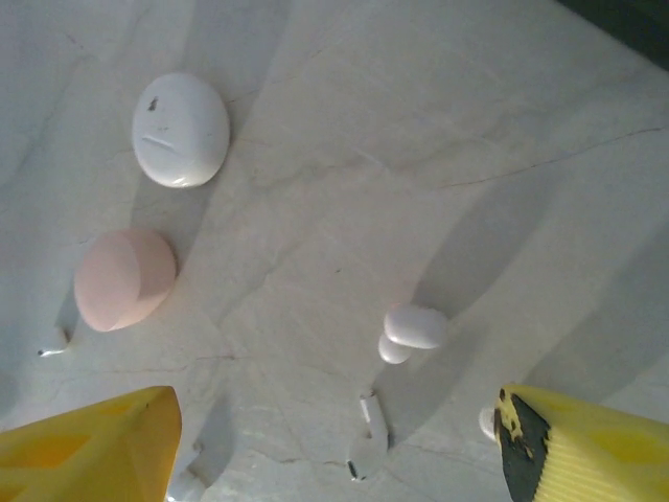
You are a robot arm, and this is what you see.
- Is the scattered small white stemmed earbuds at column 413, row 327 or is the closed white oval case at column 180, row 128 the farther one from the camera?
- The closed white oval case.
- Estimate the real-world distance between the closed white oval case at column 180, row 128 and the scattered small white stemmed earbuds at column 413, row 327. In mm, please.
- 121 mm.
- Please tell me the depth of the spot at pixel column 463, row 172 as seen from the camera. In mm, please.
- 136 mm.
- distance camera the spot at pixel column 344, row 240
In mm, please.
- 160 mm.
- What is the distance between the camera and the spot at pixel column 443, row 430? In mm, please.
- 149 mm.
- Given 200 mm, is the spot at pixel column 416, row 29 nearer the camera than that?
- Yes.
- Work out how much farther the spot at pixel column 210, row 374 lies from the camera than the spot at pixel column 414, row 387 does. In mm, please.
- 52 mm.
- I'd like the distance from the camera to the spot at pixel column 22, row 453. In mm, please.
- 67 mm.
